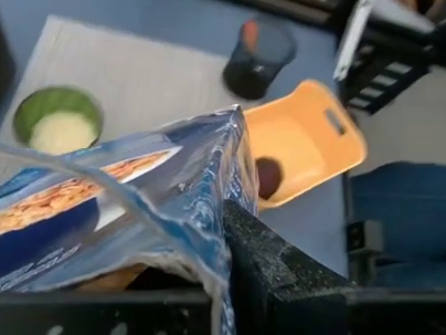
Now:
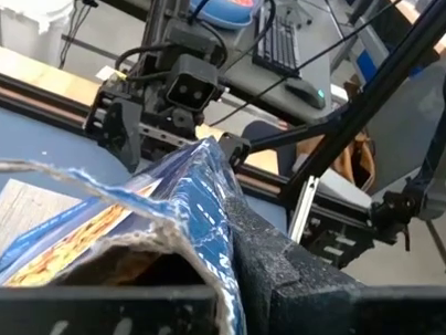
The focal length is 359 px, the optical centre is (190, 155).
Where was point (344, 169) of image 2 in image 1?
out of view
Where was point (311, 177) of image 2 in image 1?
out of view
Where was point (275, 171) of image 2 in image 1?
out of view
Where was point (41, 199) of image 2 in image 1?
[81, 36]
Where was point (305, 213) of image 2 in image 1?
[356, 36]
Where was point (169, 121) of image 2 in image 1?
out of view
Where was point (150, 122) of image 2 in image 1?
out of view
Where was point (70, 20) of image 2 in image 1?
out of view
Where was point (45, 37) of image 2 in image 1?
out of view
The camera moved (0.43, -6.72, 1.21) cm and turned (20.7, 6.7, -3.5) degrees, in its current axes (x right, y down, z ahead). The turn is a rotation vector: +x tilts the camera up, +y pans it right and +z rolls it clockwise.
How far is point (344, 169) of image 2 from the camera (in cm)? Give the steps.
Same point in image 1: out of view, so can't triangulate
Depth ≈ 117.9 cm
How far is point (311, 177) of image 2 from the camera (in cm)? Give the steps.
Same point in image 1: out of view, so can't triangulate
Depth ≈ 72.1 cm
